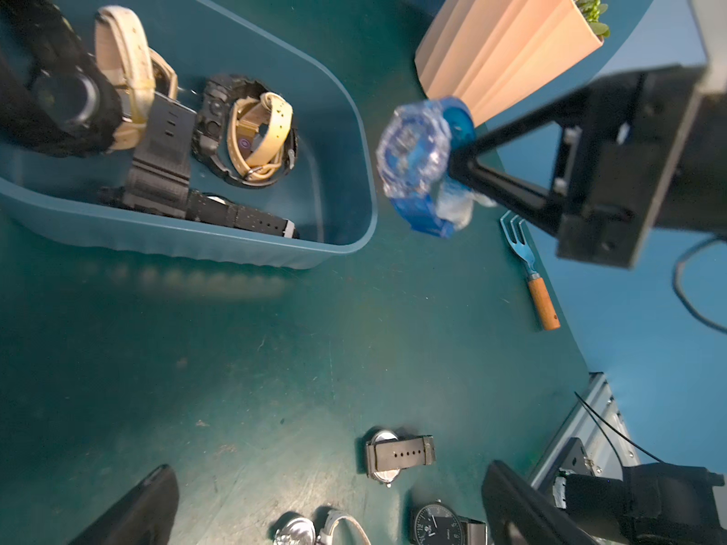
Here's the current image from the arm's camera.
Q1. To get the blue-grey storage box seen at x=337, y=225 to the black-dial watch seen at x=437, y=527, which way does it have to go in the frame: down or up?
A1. down

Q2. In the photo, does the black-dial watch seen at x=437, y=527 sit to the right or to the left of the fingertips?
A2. right

